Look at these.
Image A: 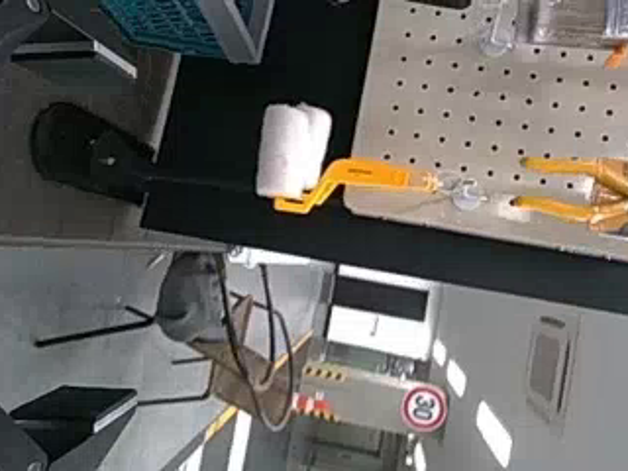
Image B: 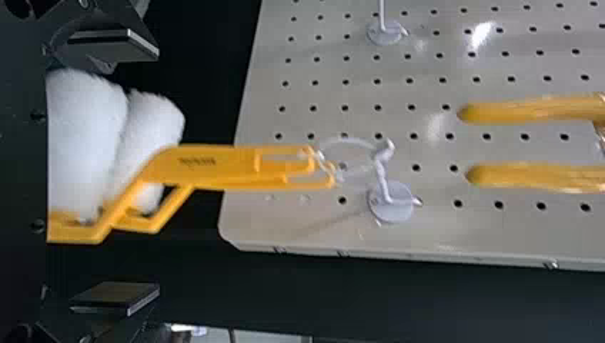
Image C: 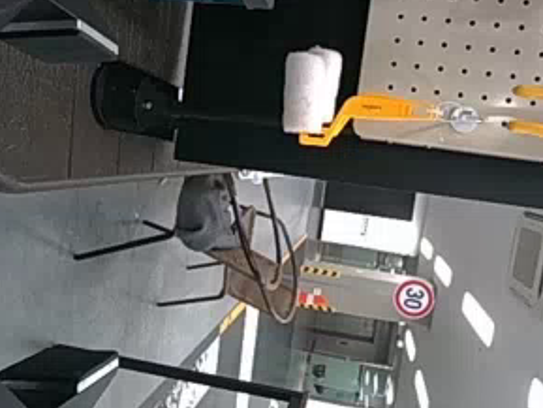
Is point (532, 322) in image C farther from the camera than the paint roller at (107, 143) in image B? yes
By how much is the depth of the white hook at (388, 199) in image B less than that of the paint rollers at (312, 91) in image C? 18.8 centimetres
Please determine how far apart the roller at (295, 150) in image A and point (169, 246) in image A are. around 38.2 centimetres
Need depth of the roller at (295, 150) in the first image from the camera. around 38.4 centimetres
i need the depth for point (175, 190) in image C around 236.3 centimetres
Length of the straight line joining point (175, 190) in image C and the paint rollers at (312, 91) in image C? around 202.8 centimetres
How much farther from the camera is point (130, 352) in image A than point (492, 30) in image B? 174.0 centimetres
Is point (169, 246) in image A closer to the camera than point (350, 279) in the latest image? yes
